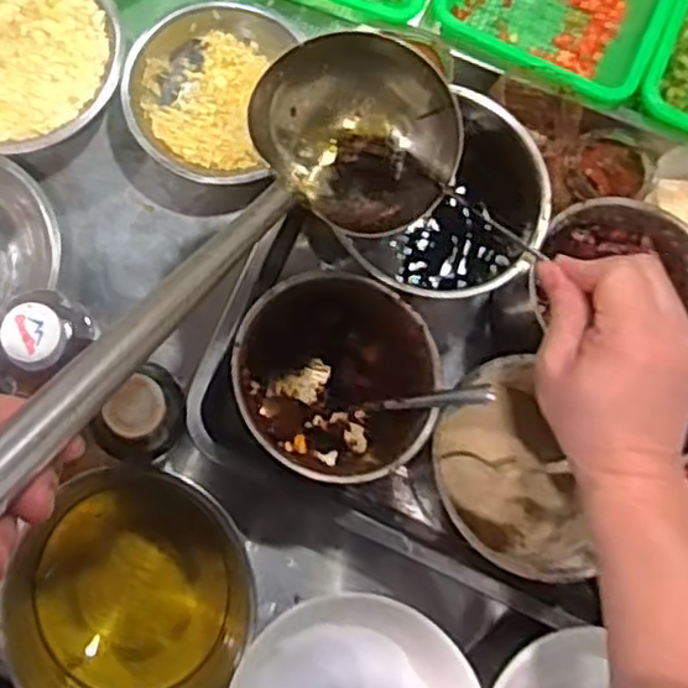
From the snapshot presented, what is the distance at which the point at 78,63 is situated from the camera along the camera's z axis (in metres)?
0.636

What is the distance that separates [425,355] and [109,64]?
0.341 meters

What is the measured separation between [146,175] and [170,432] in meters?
0.289

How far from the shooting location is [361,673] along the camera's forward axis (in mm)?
550

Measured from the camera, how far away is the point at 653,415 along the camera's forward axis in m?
0.461

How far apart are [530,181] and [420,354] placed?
150 mm

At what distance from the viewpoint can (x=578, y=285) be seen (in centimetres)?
47.5

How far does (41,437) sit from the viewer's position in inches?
11.83

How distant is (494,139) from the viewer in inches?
24.52

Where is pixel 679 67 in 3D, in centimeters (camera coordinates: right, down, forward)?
(28.8, -25.1, 76.0)

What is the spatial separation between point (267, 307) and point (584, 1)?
1.427 ft

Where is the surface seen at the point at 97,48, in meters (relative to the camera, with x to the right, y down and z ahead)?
(-0.210, -0.251, 0.631)

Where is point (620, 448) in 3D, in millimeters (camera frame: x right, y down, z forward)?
(131, 46, 460)

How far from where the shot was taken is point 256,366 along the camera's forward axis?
0.640 metres

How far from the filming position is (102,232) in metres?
0.649

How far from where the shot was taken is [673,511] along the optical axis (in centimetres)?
45.9
